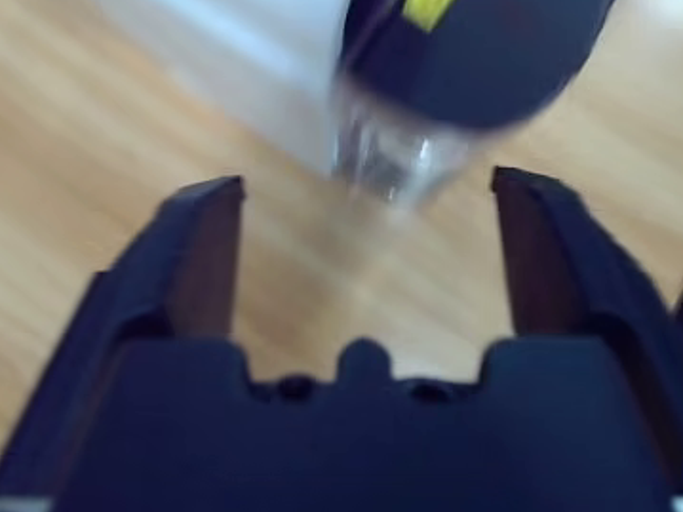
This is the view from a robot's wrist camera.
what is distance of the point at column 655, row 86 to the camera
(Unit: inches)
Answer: about 14.3 in
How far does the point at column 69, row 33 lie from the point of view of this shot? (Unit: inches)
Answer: about 14.2 in
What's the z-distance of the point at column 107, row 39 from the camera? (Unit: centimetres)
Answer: about 36.0 cm
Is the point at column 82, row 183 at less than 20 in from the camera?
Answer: yep
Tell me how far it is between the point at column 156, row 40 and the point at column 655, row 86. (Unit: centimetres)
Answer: about 31.6 cm
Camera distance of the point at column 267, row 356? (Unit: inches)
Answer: about 13.7 in
